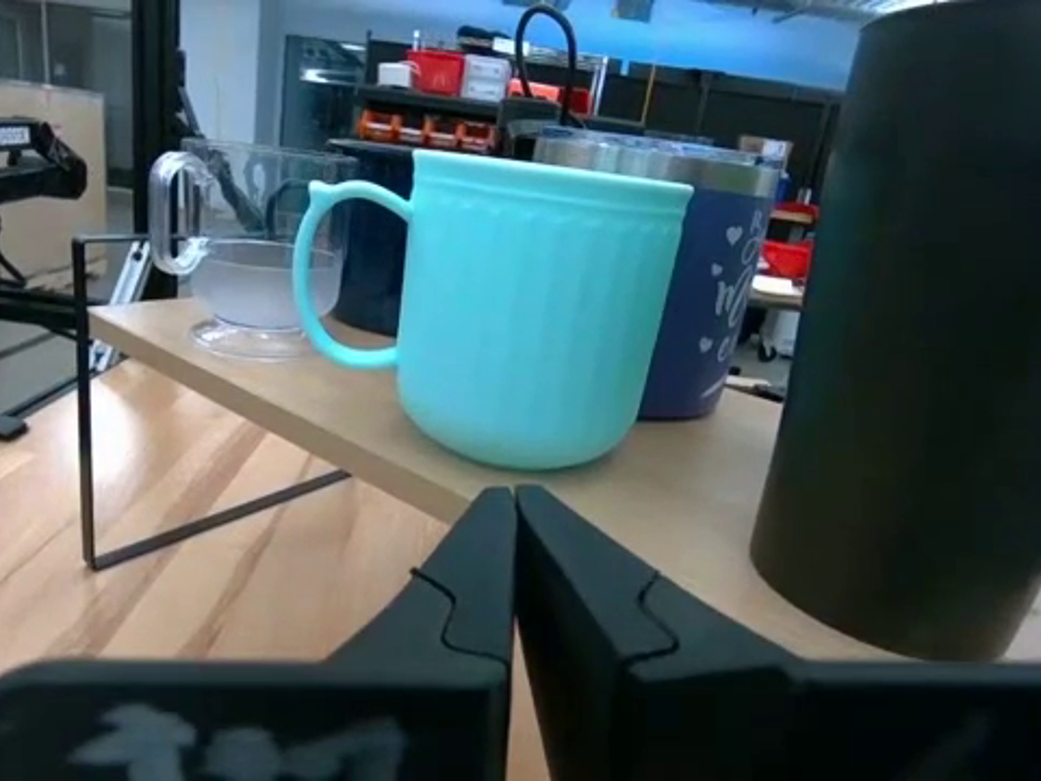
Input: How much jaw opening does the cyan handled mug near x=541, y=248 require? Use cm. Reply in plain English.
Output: The cyan handled mug near x=541, y=248: about 11.4 centimetres.
